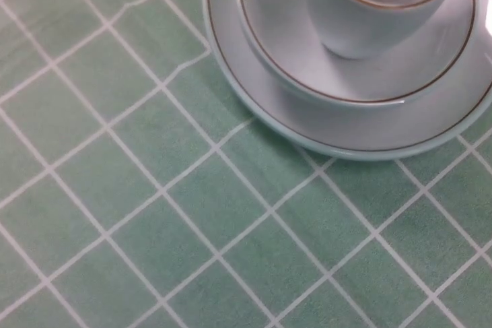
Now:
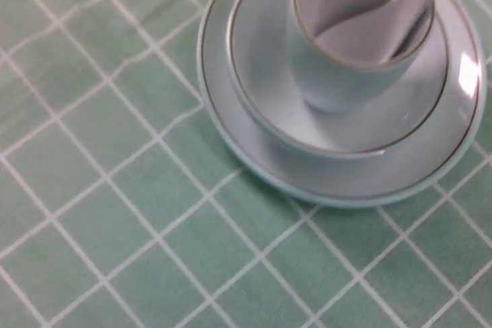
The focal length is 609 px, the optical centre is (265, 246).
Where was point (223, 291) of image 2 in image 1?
[231, 247]
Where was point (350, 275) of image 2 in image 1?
[367, 231]
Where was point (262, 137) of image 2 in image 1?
[273, 85]
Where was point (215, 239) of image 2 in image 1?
[222, 192]
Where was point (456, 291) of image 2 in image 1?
[479, 248]
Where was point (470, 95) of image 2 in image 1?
out of view
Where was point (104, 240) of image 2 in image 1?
[106, 193]
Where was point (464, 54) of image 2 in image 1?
out of view
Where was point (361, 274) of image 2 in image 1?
[377, 230]
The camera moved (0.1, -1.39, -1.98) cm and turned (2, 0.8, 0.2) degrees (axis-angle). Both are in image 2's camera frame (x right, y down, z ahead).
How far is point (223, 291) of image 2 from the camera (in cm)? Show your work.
Same point in image 1: (231, 247)
Lens distortion: small
Corrected for the turn = (231, 247) rotated by (-2, -0.8, -0.2) degrees = (222, 268)
Shift in y = 268 - 291 = -23 px
Pixels from centre = 268 - 246 = 22 px
Depth = (focal length * move down - pixels from centre * move ahead) / shift = (609 * (-1.39) - 22 * (-1.98)) / (-23) = (-846.51 - (-43.56)) / (-23) = -802.95 / (-23) = 34.9 cm
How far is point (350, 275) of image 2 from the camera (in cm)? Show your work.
Same point in image 1: (367, 231)
Lens distortion: small
Corrected for the turn = (367, 231) rotated by (-2, -0.8, -0.2) degrees = (358, 252)
Shift in y = 252 - 275 = -23 px
Pixels from centre = 252 - 246 = 6 px
Depth = (focal length * move down - pixels from centre * move ahead) / shift = (609 * (-1.39) - 6 * (-1.98)) / (-23) = (-846.51 - (-11.88)) / (-23) = -834.63 / (-23) = 36.3 cm
